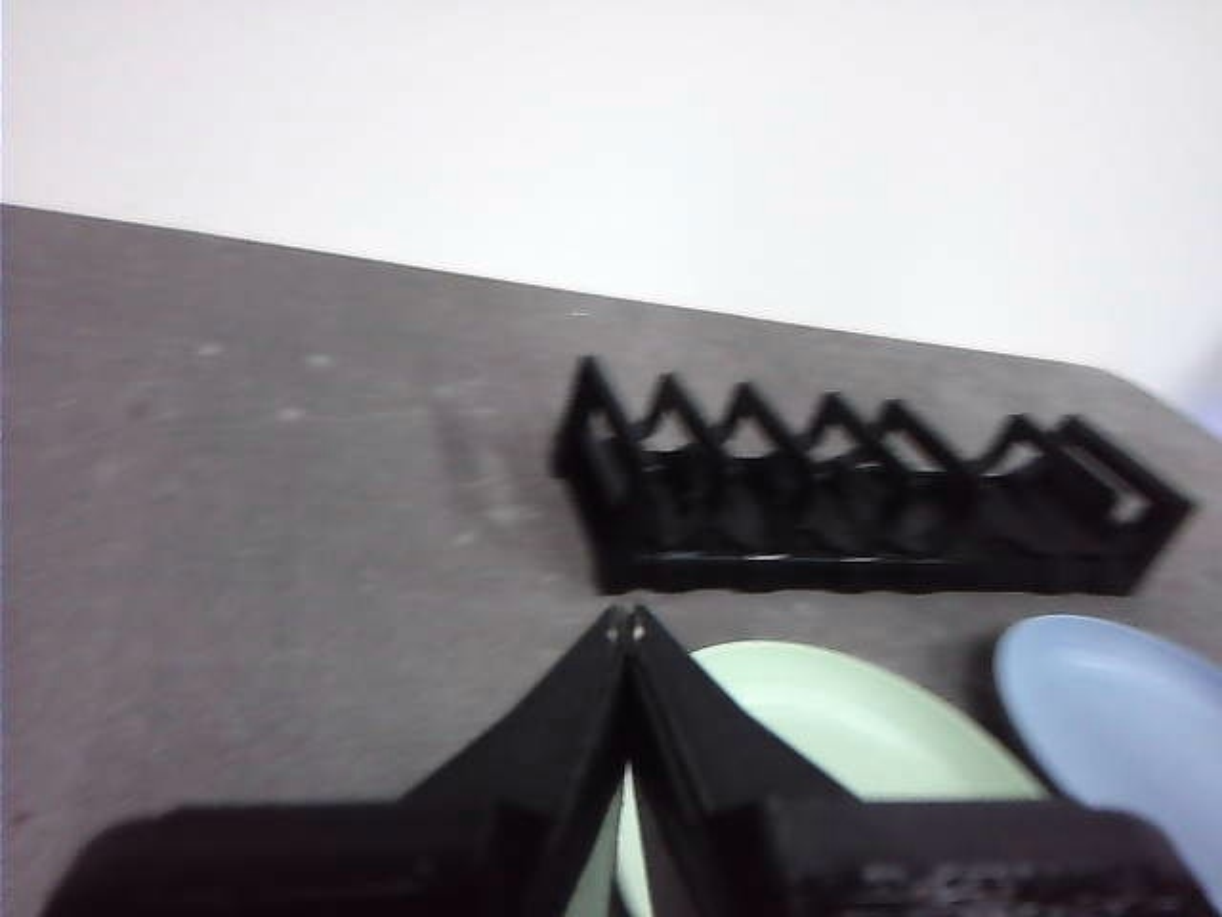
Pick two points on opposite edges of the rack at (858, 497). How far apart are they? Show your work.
True size: about 40.6 cm
Edge pixels: (556, 470), (1166, 544)
Size in the image = sqrt((1166 - 556)^2 + (544 - 470)^2) = 614 px
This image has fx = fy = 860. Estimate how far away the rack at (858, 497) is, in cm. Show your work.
Distance from the camera = focal length * true size / size in the image = 860 * 40.6 / 614 = 56.9 cm
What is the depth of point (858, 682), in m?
0.402
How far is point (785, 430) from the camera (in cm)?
48.3
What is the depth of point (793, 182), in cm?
79.9
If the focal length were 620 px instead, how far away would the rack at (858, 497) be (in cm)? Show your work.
Distance from the camera = focal length * true size / size in the image = 620 * 40.6 / 614 = 41.0 cm
